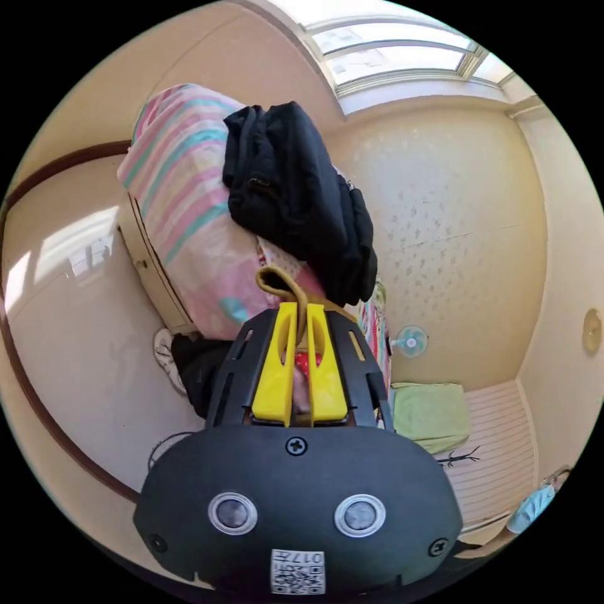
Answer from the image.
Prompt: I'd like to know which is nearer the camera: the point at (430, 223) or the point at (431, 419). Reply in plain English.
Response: The nearer one is the point at (430, 223).

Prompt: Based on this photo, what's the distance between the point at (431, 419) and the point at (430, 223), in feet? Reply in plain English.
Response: It comes to 8.6 feet.

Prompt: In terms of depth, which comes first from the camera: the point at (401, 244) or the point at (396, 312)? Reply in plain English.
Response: It looks like the point at (401, 244) is nearer.

